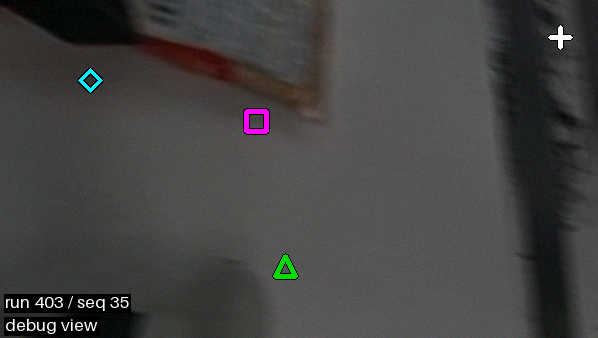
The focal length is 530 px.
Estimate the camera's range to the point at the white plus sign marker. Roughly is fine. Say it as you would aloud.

two hundred forty-eight centimetres

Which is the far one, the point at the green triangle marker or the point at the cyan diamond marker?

the point at the green triangle marker

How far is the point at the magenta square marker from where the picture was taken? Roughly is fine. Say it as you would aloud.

thirty-four centimetres

